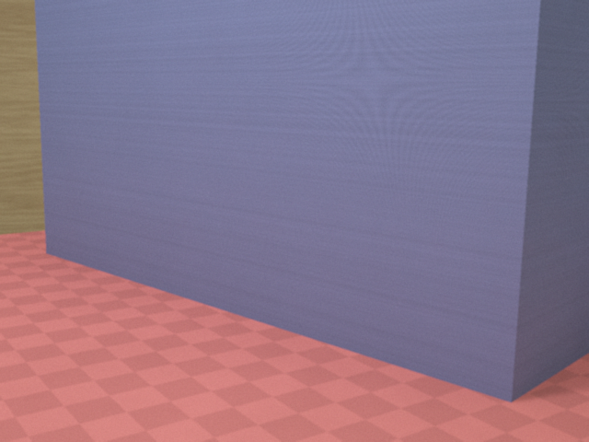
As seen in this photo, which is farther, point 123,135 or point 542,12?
point 123,135

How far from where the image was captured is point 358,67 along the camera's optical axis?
345mm

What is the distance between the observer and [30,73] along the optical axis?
2795 millimetres

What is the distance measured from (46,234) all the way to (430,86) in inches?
14.53

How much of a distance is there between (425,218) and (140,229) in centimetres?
22.6

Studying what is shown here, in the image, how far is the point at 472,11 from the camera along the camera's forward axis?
301mm

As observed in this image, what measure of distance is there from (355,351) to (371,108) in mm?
122

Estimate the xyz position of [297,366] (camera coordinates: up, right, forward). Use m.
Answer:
(-0.070, 0.002, 0.348)

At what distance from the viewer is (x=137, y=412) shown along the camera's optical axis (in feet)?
0.970

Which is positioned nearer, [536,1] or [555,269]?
[536,1]

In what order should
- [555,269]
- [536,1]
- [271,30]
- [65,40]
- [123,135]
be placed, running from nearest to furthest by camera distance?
[536,1]
[555,269]
[271,30]
[123,135]
[65,40]

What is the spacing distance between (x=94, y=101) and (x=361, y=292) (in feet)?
0.837

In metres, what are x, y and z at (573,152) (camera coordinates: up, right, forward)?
(0.031, 0.126, 0.324)

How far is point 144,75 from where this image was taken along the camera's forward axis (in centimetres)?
46.2

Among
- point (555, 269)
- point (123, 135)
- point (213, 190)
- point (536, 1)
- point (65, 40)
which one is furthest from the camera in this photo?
point (65, 40)

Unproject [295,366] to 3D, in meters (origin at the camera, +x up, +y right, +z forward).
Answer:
(-0.070, 0.001, 0.348)

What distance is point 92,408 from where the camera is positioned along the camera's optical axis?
0.979ft

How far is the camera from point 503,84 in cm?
29.6

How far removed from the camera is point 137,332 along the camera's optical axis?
392mm

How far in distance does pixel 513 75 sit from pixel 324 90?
10.1cm

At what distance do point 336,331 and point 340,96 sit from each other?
0.396ft

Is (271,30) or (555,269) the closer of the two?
(555,269)

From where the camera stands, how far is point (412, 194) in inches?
13.09
